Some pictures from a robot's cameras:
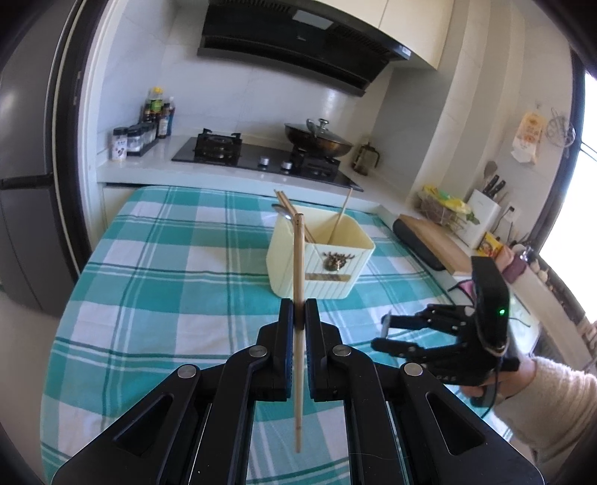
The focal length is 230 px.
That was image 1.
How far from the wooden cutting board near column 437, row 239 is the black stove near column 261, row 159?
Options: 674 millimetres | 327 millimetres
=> 674 millimetres
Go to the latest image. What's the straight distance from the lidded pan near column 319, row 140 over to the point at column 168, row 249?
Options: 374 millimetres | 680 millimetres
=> 680 millimetres
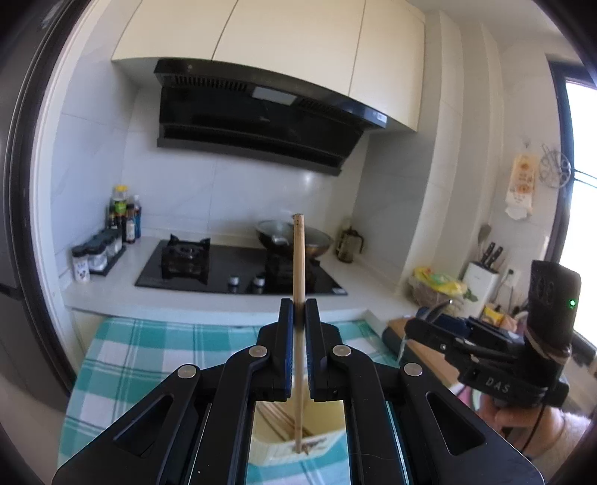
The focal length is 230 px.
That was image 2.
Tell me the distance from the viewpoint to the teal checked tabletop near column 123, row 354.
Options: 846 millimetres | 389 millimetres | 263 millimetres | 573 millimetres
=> 389 millimetres
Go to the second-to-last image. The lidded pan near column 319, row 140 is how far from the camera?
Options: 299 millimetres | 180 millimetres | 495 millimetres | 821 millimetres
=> 821 millimetres
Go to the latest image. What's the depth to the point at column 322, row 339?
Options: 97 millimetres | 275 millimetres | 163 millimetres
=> 97 millimetres
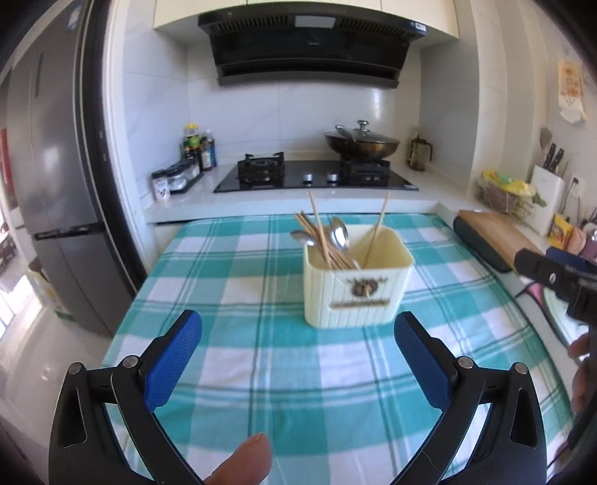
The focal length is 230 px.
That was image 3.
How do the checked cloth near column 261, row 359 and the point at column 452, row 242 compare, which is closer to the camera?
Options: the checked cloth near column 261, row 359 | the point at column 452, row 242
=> the checked cloth near column 261, row 359
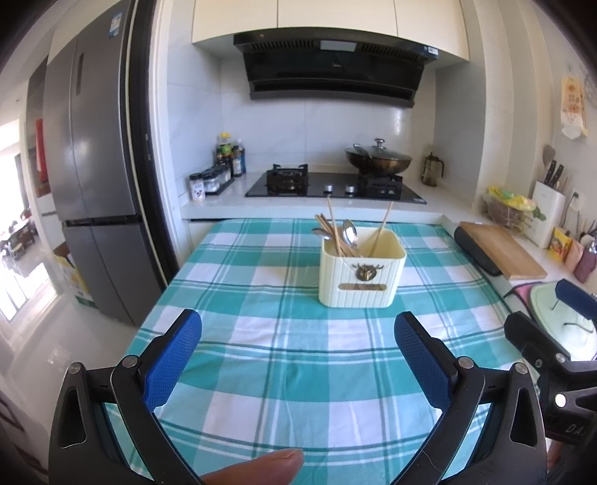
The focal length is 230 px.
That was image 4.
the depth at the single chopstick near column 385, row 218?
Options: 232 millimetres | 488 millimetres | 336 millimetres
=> 488 millimetres
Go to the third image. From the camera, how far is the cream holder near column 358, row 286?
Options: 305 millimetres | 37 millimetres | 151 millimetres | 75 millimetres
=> 305 millimetres
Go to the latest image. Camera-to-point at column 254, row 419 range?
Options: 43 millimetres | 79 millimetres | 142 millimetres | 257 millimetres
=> 257 millimetres
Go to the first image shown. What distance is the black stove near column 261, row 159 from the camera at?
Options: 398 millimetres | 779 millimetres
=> 779 millimetres
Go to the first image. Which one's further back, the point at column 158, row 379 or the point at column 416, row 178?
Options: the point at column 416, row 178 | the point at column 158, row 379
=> the point at column 416, row 178
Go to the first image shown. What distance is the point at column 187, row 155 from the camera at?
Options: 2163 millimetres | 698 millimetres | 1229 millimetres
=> 698 millimetres
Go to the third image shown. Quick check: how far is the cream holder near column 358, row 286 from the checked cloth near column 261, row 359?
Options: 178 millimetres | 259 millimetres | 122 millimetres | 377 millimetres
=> 178 millimetres
